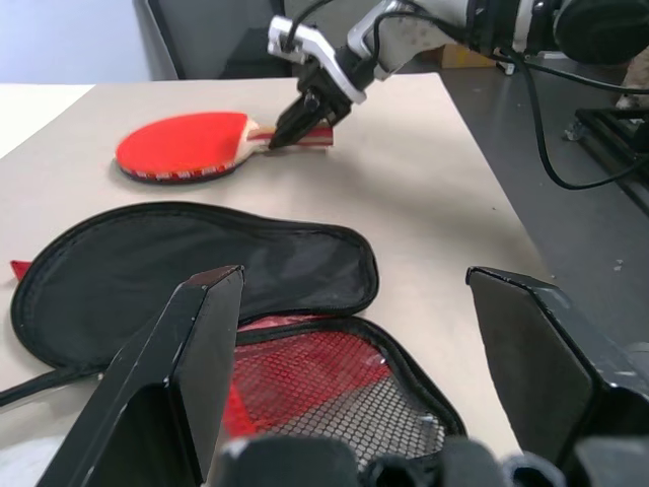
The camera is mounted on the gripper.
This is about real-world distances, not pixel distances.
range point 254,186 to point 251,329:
19.4 centimetres
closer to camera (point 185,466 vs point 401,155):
point 185,466
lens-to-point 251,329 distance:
26.0 centimetres
